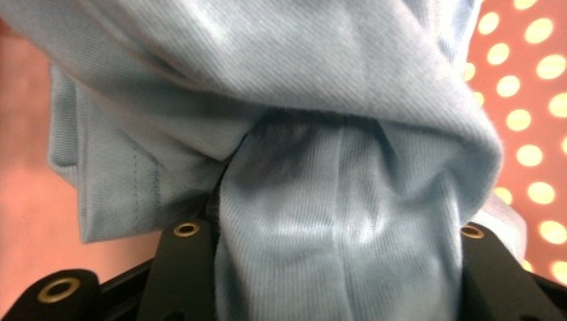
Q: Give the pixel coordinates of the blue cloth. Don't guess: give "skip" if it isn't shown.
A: (334, 201)
